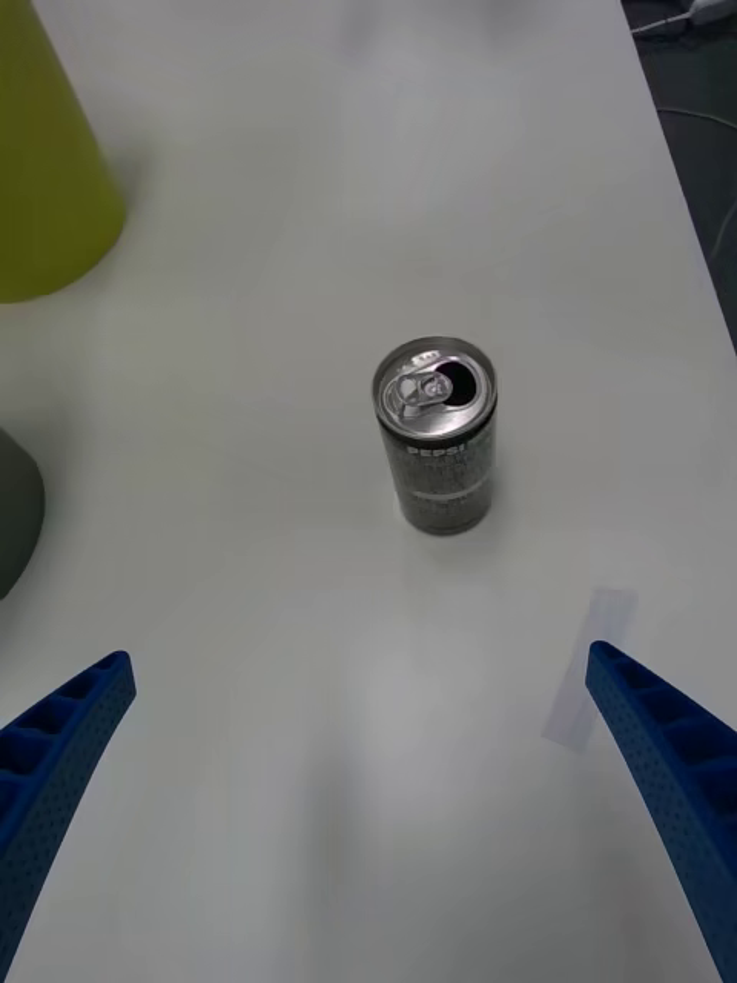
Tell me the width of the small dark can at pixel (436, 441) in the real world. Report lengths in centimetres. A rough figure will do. 5 centimetres
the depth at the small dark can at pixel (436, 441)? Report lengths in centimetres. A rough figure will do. 24 centimetres
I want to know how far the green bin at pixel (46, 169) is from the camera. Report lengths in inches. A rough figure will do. 16 inches
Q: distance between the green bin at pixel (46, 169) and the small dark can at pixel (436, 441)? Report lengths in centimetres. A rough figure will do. 37 centimetres
